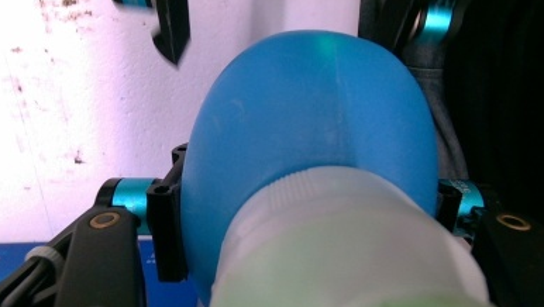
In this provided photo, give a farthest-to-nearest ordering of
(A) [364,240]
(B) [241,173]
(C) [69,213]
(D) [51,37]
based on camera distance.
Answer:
1. (C) [69,213]
2. (D) [51,37]
3. (B) [241,173]
4. (A) [364,240]

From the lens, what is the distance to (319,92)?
8.8cm

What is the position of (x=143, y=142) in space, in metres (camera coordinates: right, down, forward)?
(-0.119, -0.010, 0.276)

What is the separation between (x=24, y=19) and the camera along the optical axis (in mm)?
238

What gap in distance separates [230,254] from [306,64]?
0.058 metres

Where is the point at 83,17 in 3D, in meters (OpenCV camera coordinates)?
(-0.154, -0.111, 0.243)

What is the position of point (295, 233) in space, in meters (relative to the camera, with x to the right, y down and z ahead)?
(0.005, 0.016, 0.061)

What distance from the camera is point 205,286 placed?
0.093 meters

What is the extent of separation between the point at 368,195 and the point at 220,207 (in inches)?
1.61

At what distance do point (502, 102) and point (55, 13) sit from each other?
416 mm

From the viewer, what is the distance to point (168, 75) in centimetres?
26.2

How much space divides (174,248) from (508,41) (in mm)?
349

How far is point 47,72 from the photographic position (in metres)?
0.251

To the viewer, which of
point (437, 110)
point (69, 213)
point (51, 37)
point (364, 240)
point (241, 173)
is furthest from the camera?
point (437, 110)

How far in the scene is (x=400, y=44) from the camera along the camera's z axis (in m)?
0.124

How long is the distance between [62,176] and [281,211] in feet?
0.947

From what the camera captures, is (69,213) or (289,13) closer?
(289,13)

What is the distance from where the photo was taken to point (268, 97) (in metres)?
0.088

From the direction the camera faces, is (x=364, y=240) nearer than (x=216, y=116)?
Yes

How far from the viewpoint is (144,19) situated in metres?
0.248

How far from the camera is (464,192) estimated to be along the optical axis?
0.108 meters

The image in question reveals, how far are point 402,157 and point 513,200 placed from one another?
0.342 meters

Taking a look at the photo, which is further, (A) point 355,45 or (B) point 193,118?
(B) point 193,118
